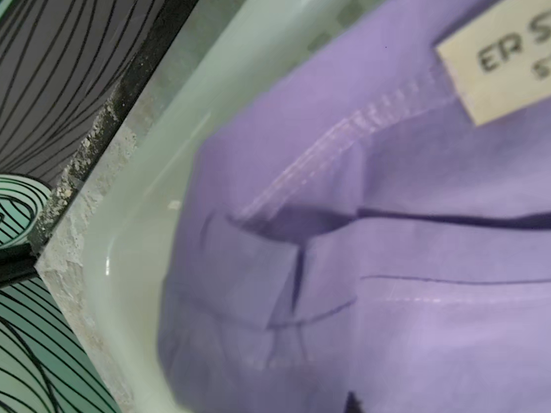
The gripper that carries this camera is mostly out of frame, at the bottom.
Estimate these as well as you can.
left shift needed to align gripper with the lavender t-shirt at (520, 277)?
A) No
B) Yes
A) No

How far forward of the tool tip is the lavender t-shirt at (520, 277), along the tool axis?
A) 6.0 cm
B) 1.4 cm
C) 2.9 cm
B) 1.4 cm

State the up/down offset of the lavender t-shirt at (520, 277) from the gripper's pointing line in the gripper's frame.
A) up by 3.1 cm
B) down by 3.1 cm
A) up by 3.1 cm

